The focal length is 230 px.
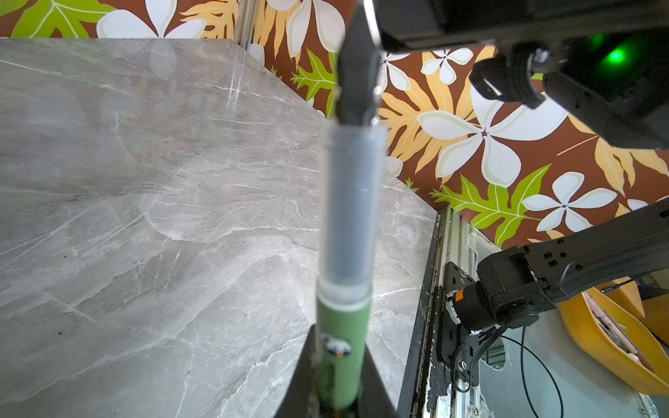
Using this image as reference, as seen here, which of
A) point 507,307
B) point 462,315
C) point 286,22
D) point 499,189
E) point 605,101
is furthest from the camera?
point 286,22

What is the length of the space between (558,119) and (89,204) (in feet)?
2.501

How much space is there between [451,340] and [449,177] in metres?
0.382

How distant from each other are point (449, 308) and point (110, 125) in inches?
22.86

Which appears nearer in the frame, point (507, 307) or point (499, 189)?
point (507, 307)

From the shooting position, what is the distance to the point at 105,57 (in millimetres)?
394

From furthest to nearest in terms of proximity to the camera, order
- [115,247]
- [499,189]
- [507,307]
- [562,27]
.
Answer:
[499,189] > [507,307] > [115,247] > [562,27]

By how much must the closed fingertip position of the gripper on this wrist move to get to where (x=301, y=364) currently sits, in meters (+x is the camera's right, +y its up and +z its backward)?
(-0.009, 0.005, 0.021)

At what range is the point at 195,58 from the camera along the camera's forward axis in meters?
0.513

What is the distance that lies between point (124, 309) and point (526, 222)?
2.519 ft

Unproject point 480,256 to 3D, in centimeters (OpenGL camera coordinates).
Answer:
(36.1, -11.4, -57.4)

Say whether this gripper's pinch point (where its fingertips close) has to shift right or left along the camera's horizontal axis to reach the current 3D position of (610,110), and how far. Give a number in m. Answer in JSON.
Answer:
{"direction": "right", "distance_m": 0.154}

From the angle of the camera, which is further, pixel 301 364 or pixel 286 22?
pixel 286 22

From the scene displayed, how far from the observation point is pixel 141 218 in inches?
10.84

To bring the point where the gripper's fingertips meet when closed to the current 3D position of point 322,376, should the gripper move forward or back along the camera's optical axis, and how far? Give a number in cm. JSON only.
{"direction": "back", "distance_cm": 3.7}

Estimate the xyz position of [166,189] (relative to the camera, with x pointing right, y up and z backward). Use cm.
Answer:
(-21.9, 2.1, -31.0)

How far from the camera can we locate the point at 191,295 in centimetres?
25.3

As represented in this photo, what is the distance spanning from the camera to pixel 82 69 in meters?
0.360

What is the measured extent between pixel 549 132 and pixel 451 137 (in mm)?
181

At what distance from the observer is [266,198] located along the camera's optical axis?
14.88 inches

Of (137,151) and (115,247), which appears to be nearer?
(115,247)

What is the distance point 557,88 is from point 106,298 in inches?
15.78

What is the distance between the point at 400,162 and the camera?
0.655 meters

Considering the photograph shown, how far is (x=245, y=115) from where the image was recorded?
0.476 metres

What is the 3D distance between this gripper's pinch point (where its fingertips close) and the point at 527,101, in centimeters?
13.2

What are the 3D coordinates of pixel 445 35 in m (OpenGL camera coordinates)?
(0.035, 0.050, -0.074)

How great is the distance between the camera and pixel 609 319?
564mm
